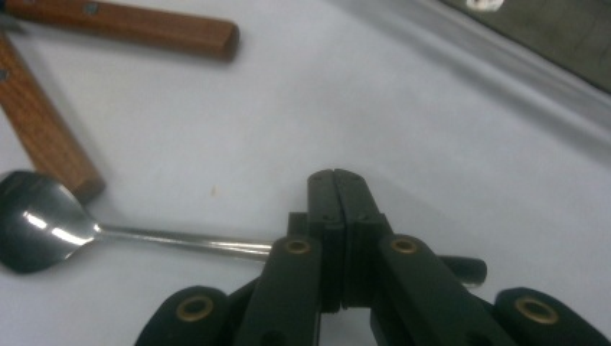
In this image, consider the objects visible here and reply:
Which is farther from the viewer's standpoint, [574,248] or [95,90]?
[95,90]

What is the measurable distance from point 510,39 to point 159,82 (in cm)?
14.7

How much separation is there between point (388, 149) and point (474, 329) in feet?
0.262

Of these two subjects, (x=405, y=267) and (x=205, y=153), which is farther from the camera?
(x=205, y=153)

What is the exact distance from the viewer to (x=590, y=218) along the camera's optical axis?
0.108m

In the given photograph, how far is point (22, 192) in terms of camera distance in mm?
110

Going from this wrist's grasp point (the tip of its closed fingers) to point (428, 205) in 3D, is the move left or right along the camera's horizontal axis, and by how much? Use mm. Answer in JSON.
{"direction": "right", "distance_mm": 36}

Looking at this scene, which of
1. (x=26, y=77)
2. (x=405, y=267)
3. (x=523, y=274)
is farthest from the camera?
(x=26, y=77)

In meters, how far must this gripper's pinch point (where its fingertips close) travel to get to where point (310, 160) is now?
0.015

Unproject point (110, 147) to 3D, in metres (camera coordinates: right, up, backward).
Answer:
(-0.079, 0.010, -0.126)

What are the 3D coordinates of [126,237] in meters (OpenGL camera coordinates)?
(-0.066, -0.024, -0.115)

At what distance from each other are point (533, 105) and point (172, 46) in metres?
0.146

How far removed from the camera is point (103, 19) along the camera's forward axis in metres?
0.129

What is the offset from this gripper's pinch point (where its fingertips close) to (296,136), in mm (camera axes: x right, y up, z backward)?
(-12, 21, -11)

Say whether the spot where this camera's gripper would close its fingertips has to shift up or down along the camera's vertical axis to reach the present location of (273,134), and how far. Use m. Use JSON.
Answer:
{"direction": "up", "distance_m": 0.022}

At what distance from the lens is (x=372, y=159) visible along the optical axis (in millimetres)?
119

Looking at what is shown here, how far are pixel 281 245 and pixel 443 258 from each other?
0.045 m

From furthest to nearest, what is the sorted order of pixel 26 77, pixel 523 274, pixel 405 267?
pixel 26 77, pixel 523 274, pixel 405 267

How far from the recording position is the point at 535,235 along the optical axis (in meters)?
0.107

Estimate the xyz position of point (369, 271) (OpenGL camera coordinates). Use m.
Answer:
(0.015, -0.023, -0.074)

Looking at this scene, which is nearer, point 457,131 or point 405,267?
point 405,267

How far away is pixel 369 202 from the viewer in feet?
0.267

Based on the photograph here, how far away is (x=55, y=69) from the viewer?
13.8 centimetres

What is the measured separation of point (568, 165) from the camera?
113 mm

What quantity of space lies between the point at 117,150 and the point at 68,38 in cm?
6.4

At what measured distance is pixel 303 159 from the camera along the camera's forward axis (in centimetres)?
12.0
